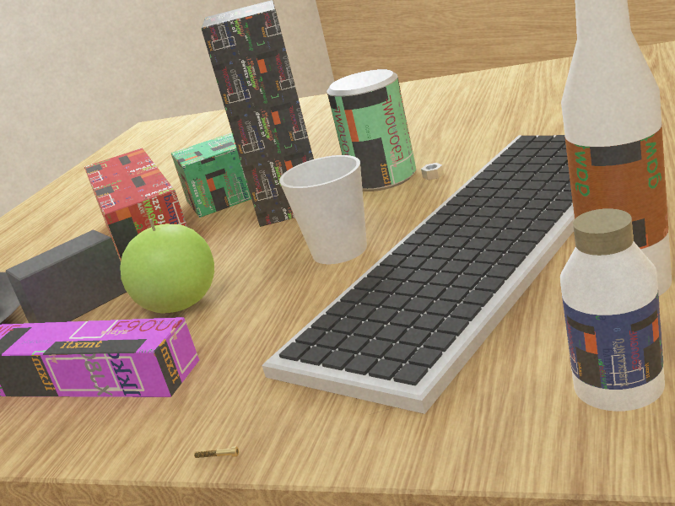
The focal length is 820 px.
From the camera's viewpoint, the farther of the can at pixel x=373, y=127 and the keyboard at pixel x=440, y=285 is the can.
In camera coordinates, the point at x=579, y=19 has a depth of 500 millimetres.
Along the camera's viewing axis, the box at pixel x=259, y=102 is 784 millimetres out.
In the depth comparison of the point at x=555, y=75 and the nut at pixel x=432, y=171, the closer one is the nut at pixel x=432, y=171.
The z-distance from the camera to the point at x=164, y=380 is 576 millimetres.
The nut at pixel x=432, y=171 lies at a distance from the can at pixel x=373, y=127 of about 78 millimetres.
